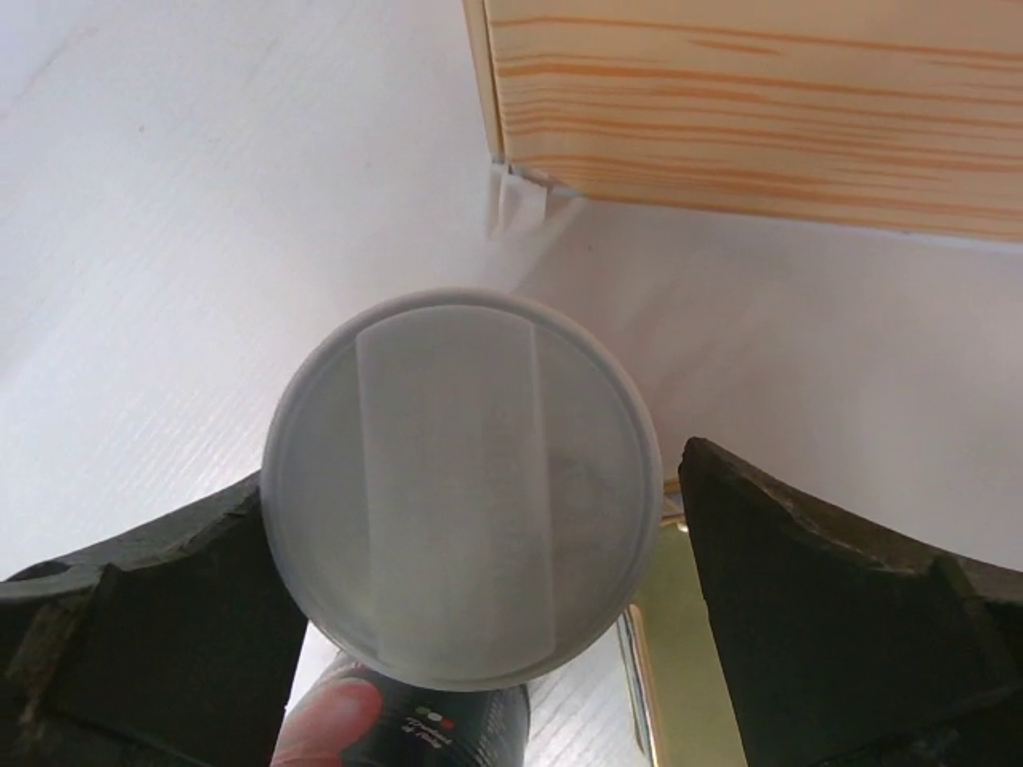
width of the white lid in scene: 66 millimeters
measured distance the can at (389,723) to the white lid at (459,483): 82 millimeters
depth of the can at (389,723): 147 millimeters
